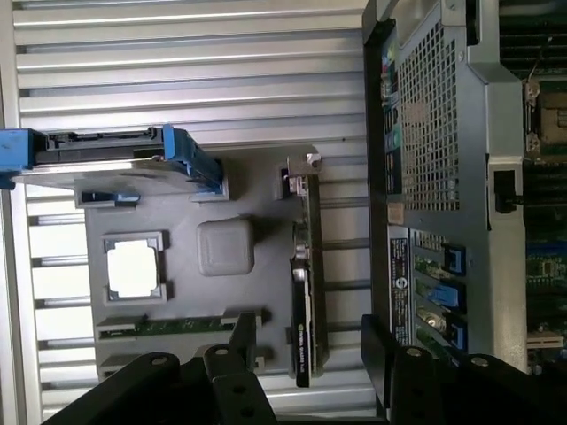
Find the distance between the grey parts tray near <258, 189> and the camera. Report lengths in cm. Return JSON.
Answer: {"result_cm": 32.0}
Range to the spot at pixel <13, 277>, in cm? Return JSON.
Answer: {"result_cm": 32.7}
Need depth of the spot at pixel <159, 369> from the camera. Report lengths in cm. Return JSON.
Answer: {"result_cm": 9.2}
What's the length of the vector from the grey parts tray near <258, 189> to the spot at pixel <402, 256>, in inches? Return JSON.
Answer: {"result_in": 5.7}
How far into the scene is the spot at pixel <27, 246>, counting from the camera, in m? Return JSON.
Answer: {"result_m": 0.326}
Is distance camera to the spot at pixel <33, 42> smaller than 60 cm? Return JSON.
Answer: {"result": true}
